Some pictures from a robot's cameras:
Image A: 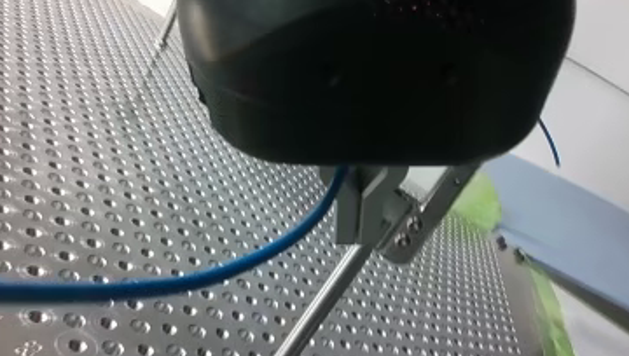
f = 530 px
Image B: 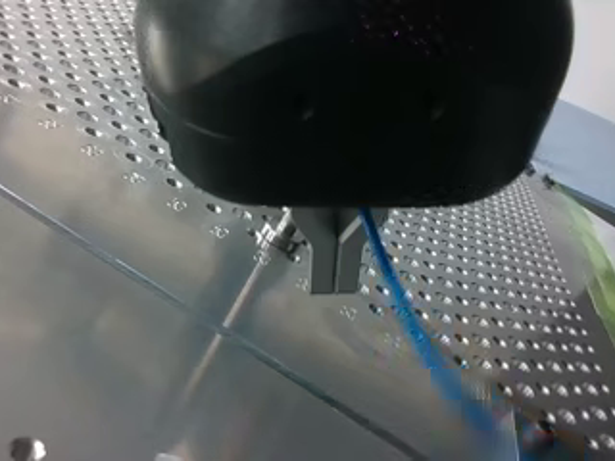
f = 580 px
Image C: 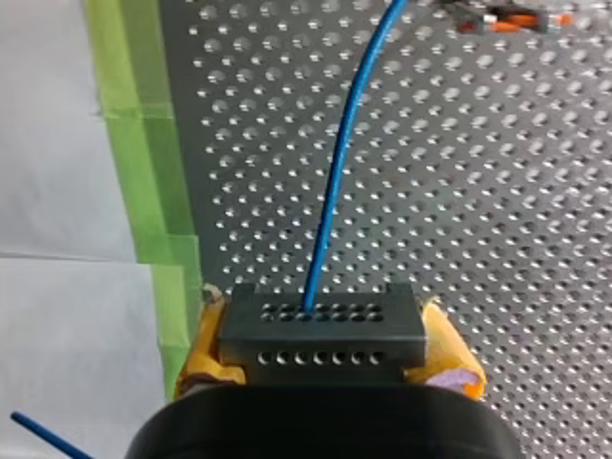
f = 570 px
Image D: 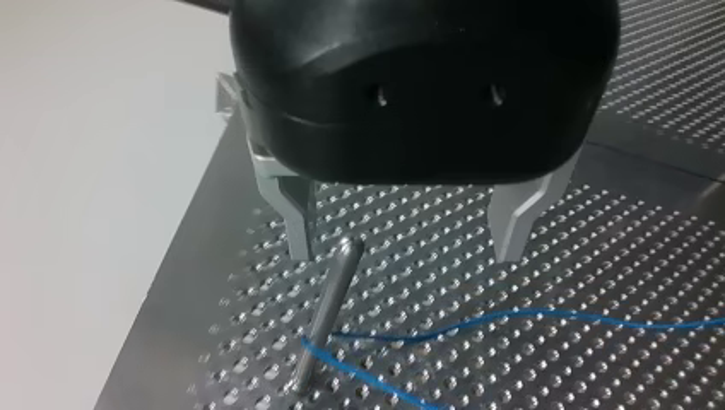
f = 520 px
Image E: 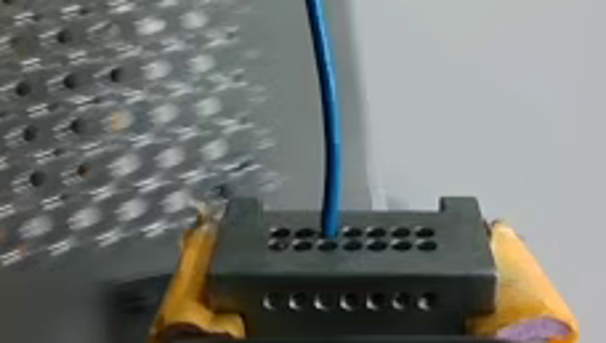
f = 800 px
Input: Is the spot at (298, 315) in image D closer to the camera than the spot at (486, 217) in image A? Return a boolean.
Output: true
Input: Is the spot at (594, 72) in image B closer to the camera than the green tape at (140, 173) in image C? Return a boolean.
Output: false
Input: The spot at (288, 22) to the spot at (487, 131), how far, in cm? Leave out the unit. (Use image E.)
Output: 11.4
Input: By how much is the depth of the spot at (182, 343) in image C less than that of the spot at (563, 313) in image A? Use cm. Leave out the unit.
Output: 14.9
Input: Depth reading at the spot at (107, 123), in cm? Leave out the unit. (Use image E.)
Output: 35.8
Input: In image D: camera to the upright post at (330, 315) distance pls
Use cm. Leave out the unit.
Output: 25.1
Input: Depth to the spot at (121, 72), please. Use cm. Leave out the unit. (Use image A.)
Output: 52.5
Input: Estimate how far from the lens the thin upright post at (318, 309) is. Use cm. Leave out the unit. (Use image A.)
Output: 18.9
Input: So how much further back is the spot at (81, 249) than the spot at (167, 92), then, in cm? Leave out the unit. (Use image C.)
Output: 6.1
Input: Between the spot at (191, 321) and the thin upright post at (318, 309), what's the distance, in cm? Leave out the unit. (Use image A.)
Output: 9.5
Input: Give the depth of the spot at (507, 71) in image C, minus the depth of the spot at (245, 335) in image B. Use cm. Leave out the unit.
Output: 20.0
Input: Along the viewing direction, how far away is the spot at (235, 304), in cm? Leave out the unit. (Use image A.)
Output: 28.9
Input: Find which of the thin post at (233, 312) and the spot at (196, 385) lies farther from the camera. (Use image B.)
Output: thin post at (233, 312)
